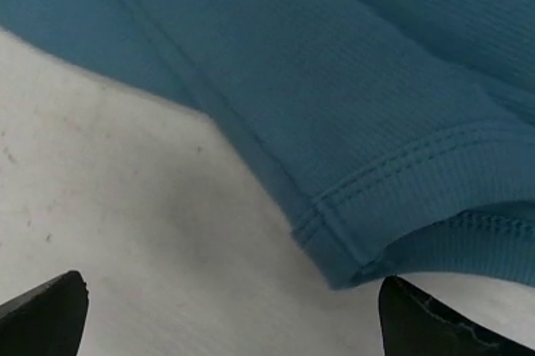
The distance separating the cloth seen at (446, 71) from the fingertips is 8.0 cm.
